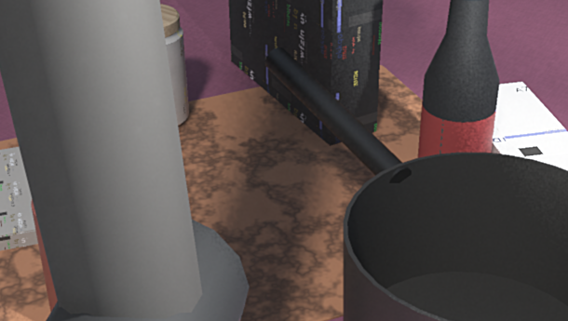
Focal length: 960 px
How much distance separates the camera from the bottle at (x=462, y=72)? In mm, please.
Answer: 749
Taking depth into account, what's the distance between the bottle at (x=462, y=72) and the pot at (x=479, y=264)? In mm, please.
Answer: 156
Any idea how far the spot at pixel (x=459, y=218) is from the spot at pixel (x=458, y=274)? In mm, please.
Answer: 53
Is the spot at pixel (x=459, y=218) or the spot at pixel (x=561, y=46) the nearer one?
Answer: spot at pixel (x=459, y=218)
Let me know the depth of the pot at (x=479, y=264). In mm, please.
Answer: 777
